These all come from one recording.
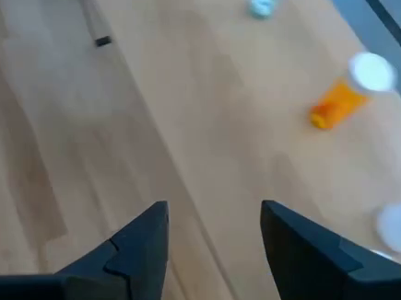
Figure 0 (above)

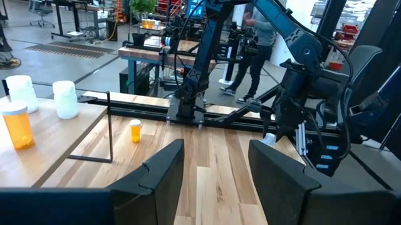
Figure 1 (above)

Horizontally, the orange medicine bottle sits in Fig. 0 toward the right.
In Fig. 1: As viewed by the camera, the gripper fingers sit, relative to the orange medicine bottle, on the right.
